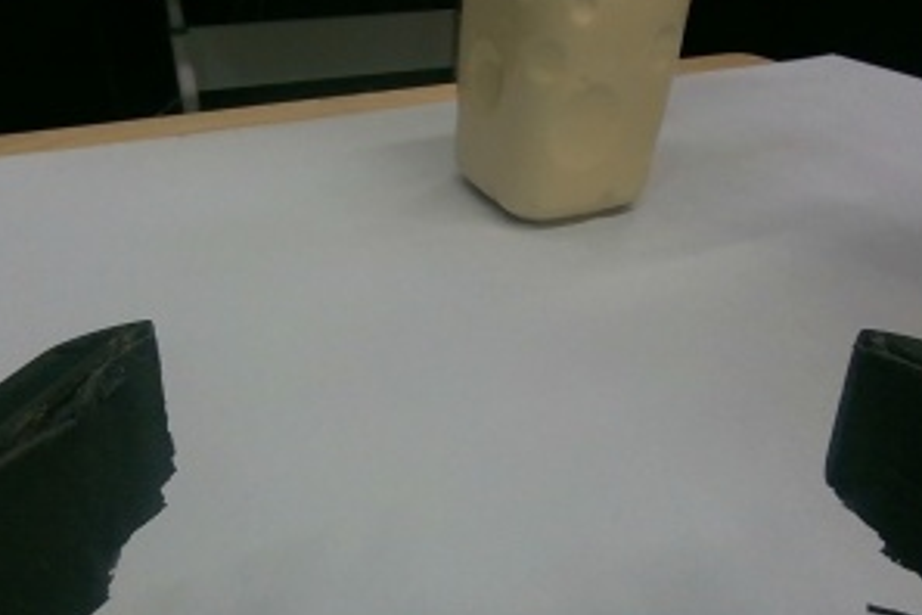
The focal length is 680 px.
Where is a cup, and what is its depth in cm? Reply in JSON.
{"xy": [572, 17], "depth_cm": 26.9}
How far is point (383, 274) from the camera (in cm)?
28.9
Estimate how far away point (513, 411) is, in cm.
22.3
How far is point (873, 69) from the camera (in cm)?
59.3
